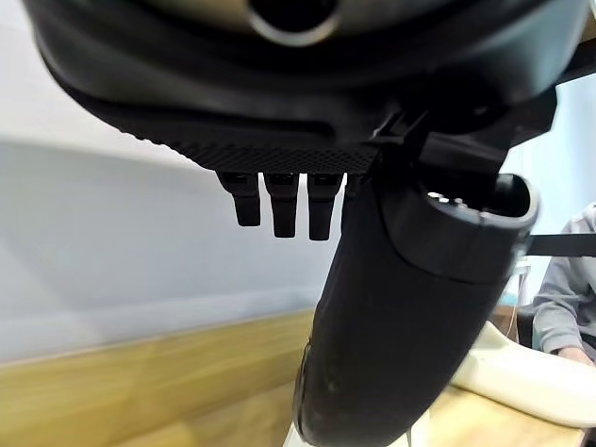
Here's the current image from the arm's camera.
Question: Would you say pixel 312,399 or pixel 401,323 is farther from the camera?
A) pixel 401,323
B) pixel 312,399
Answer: B

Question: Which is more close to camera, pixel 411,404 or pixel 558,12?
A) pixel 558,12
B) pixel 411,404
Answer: A

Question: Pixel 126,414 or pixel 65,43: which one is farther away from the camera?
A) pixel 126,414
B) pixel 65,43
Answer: A

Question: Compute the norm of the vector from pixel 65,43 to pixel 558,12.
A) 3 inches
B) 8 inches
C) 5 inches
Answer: A

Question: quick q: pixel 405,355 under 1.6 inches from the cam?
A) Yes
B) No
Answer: B

